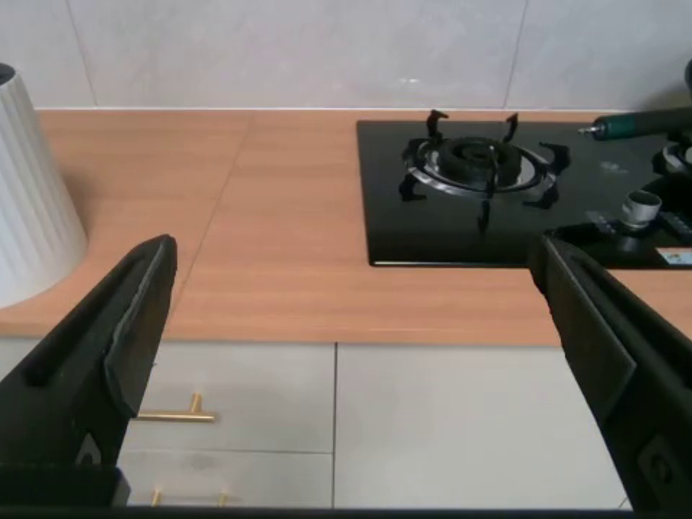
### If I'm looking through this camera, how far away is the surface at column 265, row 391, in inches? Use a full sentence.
The distance from the camera to the surface at column 265, row 391 is 21.5 in.

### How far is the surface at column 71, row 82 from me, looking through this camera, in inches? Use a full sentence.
The camera sees the surface at column 71, row 82 at a depth of 35.0 in.

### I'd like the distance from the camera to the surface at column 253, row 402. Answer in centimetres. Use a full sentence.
The distance from the camera to the surface at column 253, row 402 is 56.3 cm.

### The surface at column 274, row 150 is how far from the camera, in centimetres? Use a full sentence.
Along the camera's viewing axis, the surface at column 274, row 150 is 71.6 cm out.

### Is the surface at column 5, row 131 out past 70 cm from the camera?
no

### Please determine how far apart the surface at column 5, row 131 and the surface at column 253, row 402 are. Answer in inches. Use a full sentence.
As the crow flies, the surface at column 5, row 131 to the surface at column 253, row 402 is 15.0 in.

